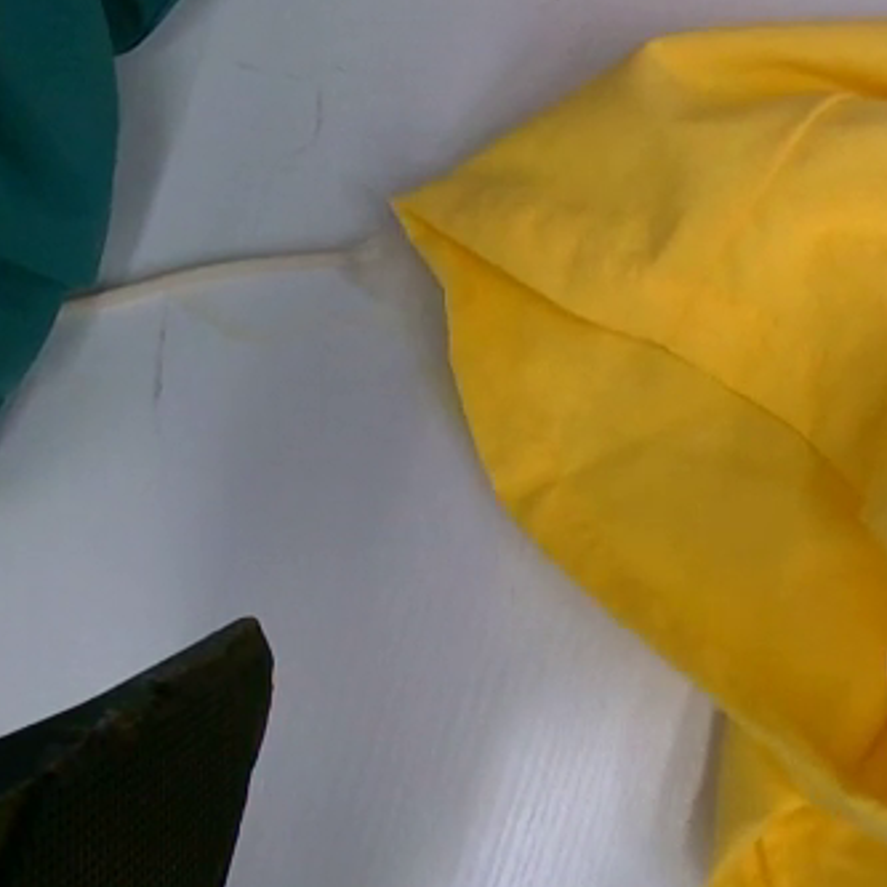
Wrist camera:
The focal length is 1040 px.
### If I add a logo on one half, which half makes it overlap the white drawstring seen at (275, 265), left or right?
A. left
B. right
A

### Suppose two grippers wait at opposite side edges of the image. Which one, left or right, has the shorter reach to the white drawstring seen at (275, 265)?
A. right
B. left
B

